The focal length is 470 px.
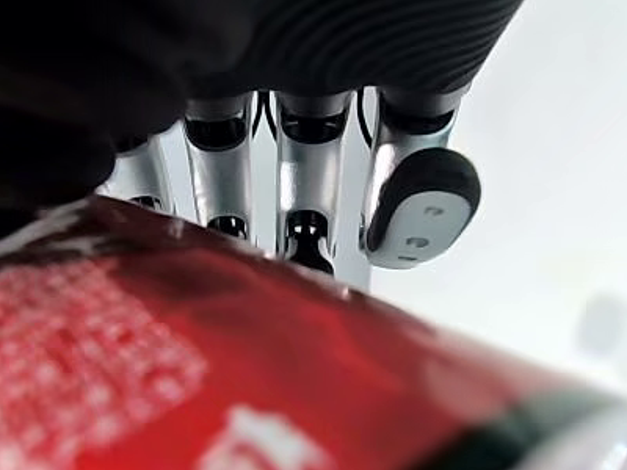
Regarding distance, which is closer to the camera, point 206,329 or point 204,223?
point 206,329

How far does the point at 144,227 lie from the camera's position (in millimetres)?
71

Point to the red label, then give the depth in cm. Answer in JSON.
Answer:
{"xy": [66, 422], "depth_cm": 4.8}

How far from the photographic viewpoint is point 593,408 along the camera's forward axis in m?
0.076

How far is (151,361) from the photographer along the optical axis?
5.4 centimetres

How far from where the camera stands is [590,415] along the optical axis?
7.3cm

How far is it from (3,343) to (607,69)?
0.426m

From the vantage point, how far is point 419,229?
0.111 m

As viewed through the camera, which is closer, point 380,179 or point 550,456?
point 550,456

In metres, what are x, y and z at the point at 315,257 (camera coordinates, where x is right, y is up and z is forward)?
(0.000, -0.006, 0.131)

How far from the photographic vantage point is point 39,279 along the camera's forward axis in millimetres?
61

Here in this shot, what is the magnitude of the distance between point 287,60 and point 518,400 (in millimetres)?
53

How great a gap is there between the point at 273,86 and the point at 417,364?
0.042 meters

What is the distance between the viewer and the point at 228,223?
0.144 metres

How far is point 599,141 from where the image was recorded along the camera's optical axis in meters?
0.388

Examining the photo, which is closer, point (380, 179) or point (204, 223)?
point (380, 179)

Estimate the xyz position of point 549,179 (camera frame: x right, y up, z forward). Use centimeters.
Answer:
(19.1, 4.4, 40.9)

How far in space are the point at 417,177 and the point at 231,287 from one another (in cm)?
5.2
